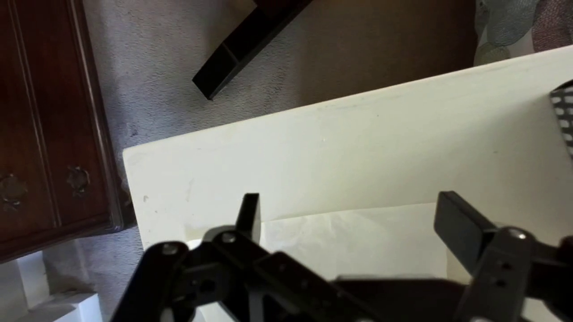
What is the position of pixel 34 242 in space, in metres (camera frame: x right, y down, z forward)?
(-0.604, 0.189, 0.782)

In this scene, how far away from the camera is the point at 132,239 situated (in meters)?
1.129

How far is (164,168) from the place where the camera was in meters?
0.272

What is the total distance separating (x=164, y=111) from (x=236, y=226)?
3.343 ft

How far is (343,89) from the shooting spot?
0.916 metres

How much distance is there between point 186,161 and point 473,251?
21.1cm

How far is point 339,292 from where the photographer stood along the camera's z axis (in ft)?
0.264

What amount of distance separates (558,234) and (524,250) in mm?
144

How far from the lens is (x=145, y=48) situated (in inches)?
41.13

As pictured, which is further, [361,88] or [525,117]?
[361,88]

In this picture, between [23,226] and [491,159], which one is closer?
[491,159]

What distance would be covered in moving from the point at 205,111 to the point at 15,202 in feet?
1.714

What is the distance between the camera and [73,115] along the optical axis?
906 mm

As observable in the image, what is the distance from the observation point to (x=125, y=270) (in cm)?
115.0

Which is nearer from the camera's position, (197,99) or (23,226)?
(23,226)

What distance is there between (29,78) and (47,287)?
78.5cm

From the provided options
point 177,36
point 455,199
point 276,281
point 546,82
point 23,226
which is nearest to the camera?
point 276,281

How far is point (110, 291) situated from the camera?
46.24 inches

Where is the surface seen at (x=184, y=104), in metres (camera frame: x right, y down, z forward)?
(-0.330, -0.186, 1.037)

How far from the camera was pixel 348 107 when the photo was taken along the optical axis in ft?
0.758

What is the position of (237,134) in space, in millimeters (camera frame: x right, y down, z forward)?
(-40, -22, 254)

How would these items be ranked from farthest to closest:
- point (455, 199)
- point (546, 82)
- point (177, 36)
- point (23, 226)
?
point (177, 36)
point (23, 226)
point (546, 82)
point (455, 199)

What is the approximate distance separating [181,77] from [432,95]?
3.105 feet
